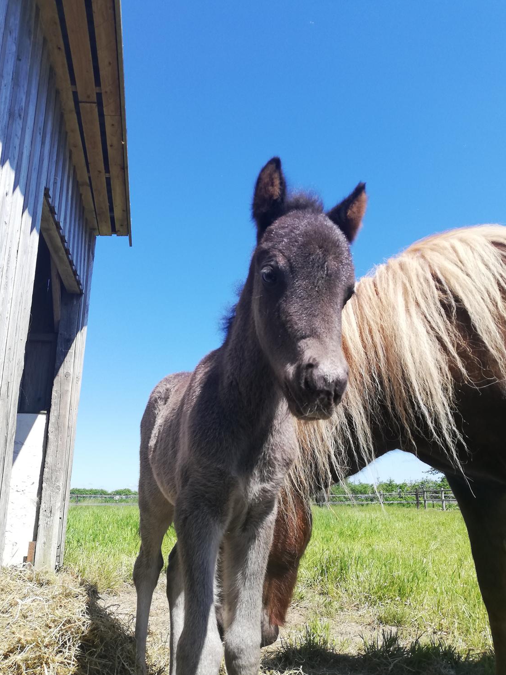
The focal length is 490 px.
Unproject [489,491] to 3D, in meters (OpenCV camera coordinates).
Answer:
(1.44, 0.94, 3.01)

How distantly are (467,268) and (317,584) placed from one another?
3629 mm

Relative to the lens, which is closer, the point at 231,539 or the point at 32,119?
the point at 231,539

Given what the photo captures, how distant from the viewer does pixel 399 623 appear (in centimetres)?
408

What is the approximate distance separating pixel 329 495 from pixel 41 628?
6.08 ft

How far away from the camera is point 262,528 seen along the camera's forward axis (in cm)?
223

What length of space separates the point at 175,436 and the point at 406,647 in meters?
2.40

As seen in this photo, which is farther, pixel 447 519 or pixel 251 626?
pixel 447 519

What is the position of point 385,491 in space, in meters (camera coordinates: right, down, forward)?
(8.11, 9.45, 30.26)

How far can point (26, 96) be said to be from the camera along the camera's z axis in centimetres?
372

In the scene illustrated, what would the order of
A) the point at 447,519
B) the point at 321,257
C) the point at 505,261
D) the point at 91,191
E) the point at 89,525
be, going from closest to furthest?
the point at 321,257 → the point at 505,261 → the point at 91,191 → the point at 89,525 → the point at 447,519

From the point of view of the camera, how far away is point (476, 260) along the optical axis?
2857mm

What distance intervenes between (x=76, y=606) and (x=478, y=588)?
368 cm

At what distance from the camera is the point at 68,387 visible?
6.18 metres

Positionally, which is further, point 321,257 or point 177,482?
point 177,482

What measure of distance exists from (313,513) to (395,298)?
1504 mm

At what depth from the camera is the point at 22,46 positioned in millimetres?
3570

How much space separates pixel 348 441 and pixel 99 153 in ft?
14.2

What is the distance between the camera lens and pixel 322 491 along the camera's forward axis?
300 centimetres

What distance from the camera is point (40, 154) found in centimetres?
415

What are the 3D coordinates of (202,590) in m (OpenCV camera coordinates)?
(-0.19, 0.97, 1.88)

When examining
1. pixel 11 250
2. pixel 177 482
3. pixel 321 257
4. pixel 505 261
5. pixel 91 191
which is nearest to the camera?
pixel 321 257

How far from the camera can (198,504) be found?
79.2 inches
